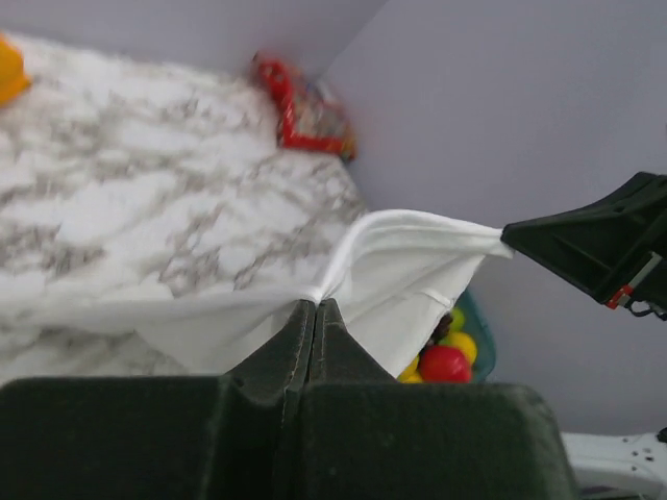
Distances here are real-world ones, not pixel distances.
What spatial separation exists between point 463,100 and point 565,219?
22.58 inches

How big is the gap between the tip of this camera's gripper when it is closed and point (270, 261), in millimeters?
502

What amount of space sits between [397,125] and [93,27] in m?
0.57

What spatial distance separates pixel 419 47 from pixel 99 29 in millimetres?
575

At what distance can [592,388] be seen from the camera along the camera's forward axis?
763 millimetres

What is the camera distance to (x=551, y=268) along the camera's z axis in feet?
1.02

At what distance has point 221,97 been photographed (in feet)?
2.47

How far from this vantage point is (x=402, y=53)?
84.8cm

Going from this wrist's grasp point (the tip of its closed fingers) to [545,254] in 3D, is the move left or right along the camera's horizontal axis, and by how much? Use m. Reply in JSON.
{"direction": "right", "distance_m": 0.168}

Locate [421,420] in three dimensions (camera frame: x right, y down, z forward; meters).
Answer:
(0.007, 0.013, 0.032)

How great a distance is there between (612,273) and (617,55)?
546 millimetres

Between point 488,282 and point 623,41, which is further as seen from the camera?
point 488,282

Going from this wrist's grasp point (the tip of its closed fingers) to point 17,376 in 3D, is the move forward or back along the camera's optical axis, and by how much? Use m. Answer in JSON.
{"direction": "forward", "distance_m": 0.219}

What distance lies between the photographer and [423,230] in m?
0.26

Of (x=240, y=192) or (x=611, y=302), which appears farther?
(x=240, y=192)

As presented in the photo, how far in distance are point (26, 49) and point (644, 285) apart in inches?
28.95

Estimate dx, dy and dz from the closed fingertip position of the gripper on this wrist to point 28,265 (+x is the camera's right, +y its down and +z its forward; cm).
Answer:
(-31.1, -0.8, 26.7)

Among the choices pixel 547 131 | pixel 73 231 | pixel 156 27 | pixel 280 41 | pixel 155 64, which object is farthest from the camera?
pixel 280 41

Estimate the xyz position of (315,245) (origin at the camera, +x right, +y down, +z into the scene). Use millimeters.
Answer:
(-38, -17, 731)

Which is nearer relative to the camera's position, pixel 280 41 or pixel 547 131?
pixel 547 131

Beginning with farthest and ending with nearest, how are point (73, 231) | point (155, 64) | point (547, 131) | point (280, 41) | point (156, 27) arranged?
point (280, 41)
point (547, 131)
point (155, 64)
point (156, 27)
point (73, 231)

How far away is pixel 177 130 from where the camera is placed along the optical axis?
64.1 cm

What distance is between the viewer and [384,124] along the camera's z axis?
0.91 m

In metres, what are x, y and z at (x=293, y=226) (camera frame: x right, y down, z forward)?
(-0.075, -0.050, 0.717)

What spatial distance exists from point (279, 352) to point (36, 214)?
0.48m

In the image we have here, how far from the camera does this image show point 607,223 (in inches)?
11.75

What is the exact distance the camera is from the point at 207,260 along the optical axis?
566 millimetres
